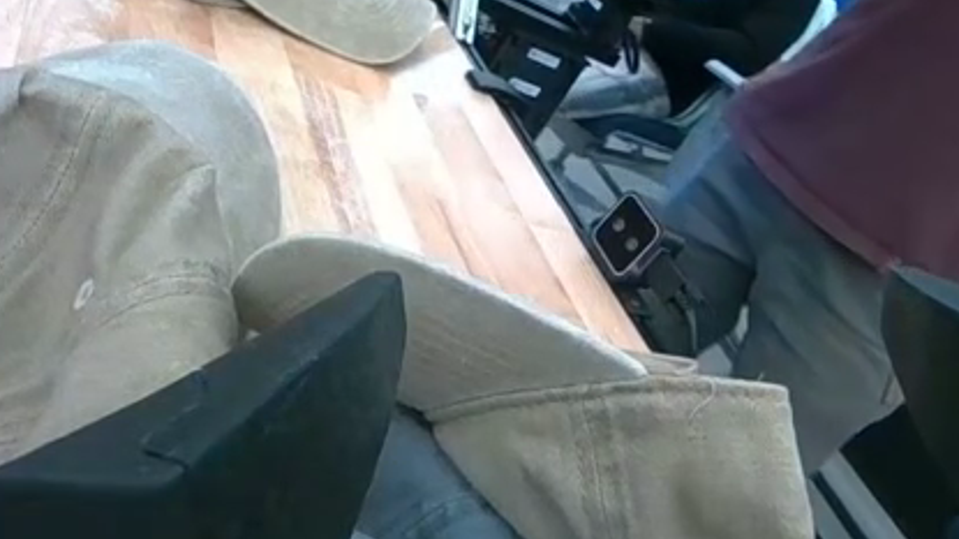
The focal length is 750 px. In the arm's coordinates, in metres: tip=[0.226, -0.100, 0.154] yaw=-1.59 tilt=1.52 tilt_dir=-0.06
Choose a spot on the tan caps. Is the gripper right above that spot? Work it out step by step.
Tan caps: pixel (28, 239)
Spot straight below the gripper: below the picture
Error right in the picture ≈ -0.117 m
Error up in the picture ≈ 0.096 m
Picture right, in the arm's axes = (cos(yaw), sin(yaw)) = (cos(-1.59), sin(-1.59)) = (-0.019, -1.000)
Picture up, in the arm's axes = (-sin(yaw), cos(yaw)) = (1.000, -0.019)
Move = error right × picture right + error up × picture up = -0.117 × (-0.019, -1.000) + 0.096 × (1.000, -0.019) = (0.098, 0.115) m
Goal = tip + move = (0.226, -0.100) + (0.098, 0.115) = (0.324, 0.015) m
Distance to move = √(0.098² + 0.115²) = 0.151 m
Lined up (within 0.02 m)? 0.151 ≥ 0.02, so no
